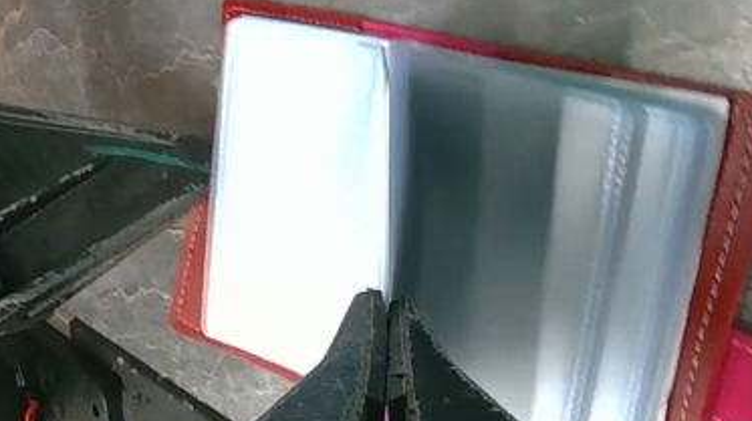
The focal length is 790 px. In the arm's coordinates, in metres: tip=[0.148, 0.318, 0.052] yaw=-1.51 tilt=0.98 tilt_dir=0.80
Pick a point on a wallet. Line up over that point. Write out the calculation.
Wallet: at (565, 208)
Going straight down, the gripper lands at: (500, 274)
Offset right in the image ~ 0.014 m
Offset up in the image ~ 0.017 m
Image right, in the arm's axes = (cos(yaw), sin(yaw)) = (cos(-1.51), sin(-1.51)) = (0.061, -0.998)
Image up, in the arm's axes = (-sin(yaw), cos(yaw)) = (0.998, 0.061)
Move = offset right * image right + offset up * image up = 0.014 * (0.061, -0.998) + 0.017 * (0.998, 0.061) = (0.018, -0.013) m
Goal = tip + move = (0.148, 0.318) + (0.018, -0.013) = (0.166, 0.305) m
Length of the move = sqrt(0.018**2 + (-0.013)**2) = 0.022 m
Lined up before moving (within 0.02 m)? 0.022 >= 0.02, so no
